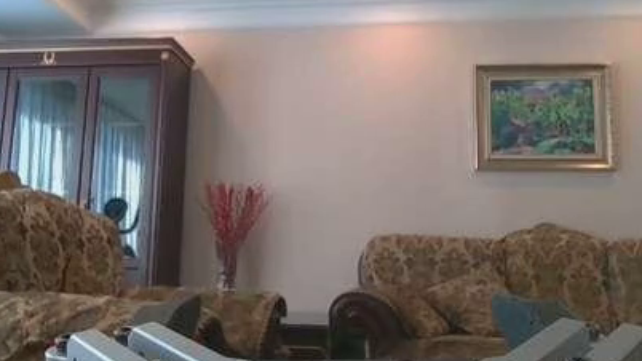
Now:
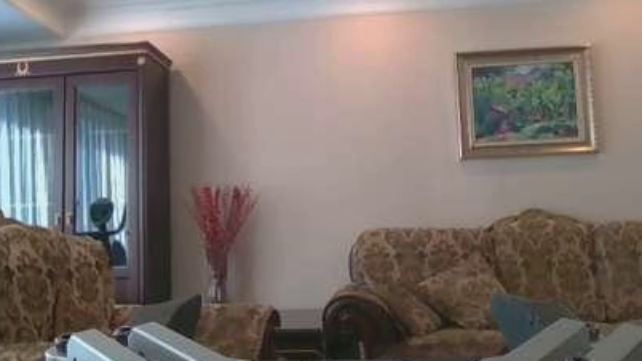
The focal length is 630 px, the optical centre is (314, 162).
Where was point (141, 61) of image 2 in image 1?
[164, 56]
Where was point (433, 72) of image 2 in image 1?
[452, 83]
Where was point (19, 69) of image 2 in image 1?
[46, 59]
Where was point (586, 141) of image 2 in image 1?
[603, 158]
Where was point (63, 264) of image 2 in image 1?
[75, 232]
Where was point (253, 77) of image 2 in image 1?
[273, 80]
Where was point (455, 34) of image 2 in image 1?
[476, 46]
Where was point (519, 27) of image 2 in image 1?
[540, 43]
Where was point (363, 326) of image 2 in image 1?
[369, 325]
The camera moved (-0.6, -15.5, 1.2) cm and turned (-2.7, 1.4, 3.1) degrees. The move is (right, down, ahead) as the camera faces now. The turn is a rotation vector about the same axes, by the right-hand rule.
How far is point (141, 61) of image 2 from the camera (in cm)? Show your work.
In image 1: (164, 56)
Lens distortion: small
Corrected for the turn = (164, 56) rotated by (2.7, -1.4, -3.1) degrees = (140, 33)
Parallax in y = 33 - 61 = -28 px
Pixels from centre = 33 - 162 = -129 px
Depth = (focal length * move down - pixels from centre * move ahead) / parallax = (630 * (-15.5) - (-129) * 1.2) / (-28) = (-9765 - (-154.8)) / (-28) = -9610.2 / (-28) = 343.2 cm
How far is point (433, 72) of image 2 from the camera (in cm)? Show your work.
In image 1: (452, 83)
Lens distortion: small
Corrected for the turn = (452, 83) rotated by (2.7, -1.4, -3.1) degrees = (432, 46)
Parallax in y = 46 - 72 = -26 px
Pixels from centre = 46 - 162 = -116 px
Depth = (focal length * move down - pixels from centre * move ahead) / parallax = (630 * (-15.5) - (-116) * 1.2) / (-26) = (-9765 - (-139.2)) / (-26) = -9625.8 / (-26) = 370.2 cm
